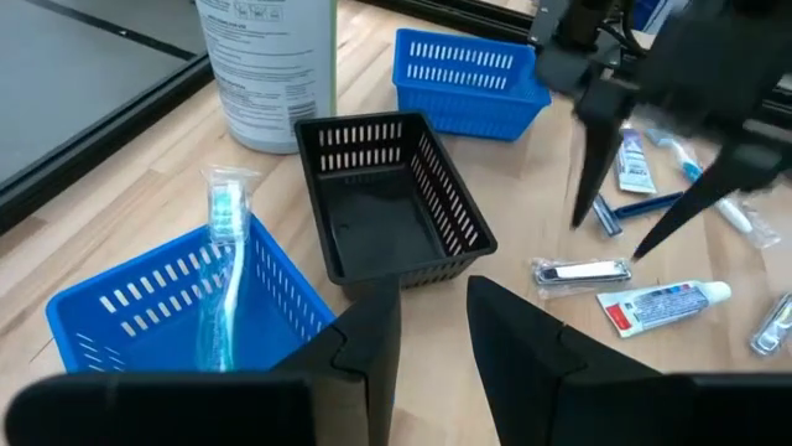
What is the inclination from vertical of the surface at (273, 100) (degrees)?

0

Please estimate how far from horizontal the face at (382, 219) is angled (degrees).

1

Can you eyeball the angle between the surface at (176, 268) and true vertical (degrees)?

9

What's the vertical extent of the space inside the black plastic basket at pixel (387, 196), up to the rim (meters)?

0.049

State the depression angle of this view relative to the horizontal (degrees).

50

